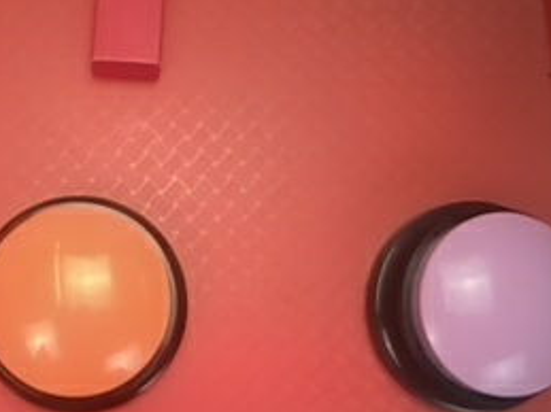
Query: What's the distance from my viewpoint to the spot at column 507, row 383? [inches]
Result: The depth is 10.7 inches.
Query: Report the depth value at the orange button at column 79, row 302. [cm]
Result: I'd say 24.1 centimeters.
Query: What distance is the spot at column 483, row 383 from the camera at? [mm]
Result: Around 271 millimeters.
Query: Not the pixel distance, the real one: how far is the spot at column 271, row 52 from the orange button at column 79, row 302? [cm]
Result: roughly 14.2 centimeters
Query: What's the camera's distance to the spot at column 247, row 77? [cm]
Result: Maybe 31.2 centimeters.
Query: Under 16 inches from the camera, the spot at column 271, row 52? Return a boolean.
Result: True
